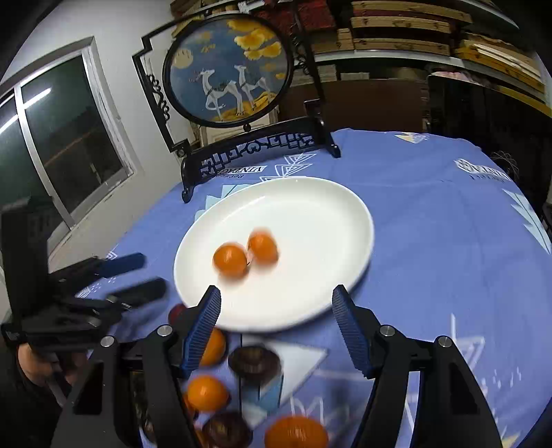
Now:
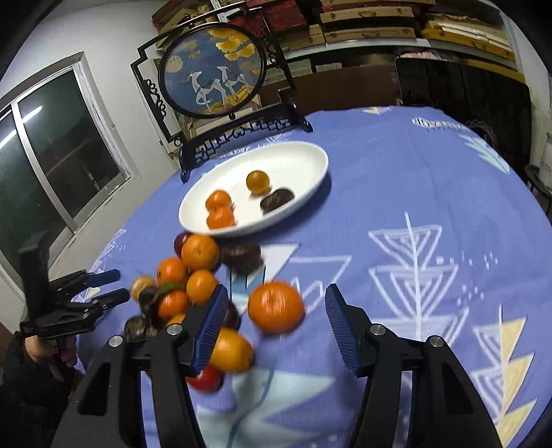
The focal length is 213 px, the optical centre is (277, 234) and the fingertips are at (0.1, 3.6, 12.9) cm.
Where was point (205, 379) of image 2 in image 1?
out of view
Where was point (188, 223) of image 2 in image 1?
[185, 287]
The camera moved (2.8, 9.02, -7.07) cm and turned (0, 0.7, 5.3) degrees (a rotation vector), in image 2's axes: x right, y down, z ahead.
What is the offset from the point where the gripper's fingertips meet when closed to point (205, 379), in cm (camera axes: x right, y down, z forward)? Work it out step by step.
In image 1: out of view, so can't triangulate
Depth by eye ≈ 13.0 cm
Right of the camera ≈ -5.6 cm
Down from the camera ≈ 11.2 cm
From the fingertips = (right, down, depth) − fingertips = (-5.6, 11.2, 13.0) − (0.1, 3.6, 12.9) = (-5.7, 7.6, 0.1) cm
If I closed now, would that point be between the fingertips? no
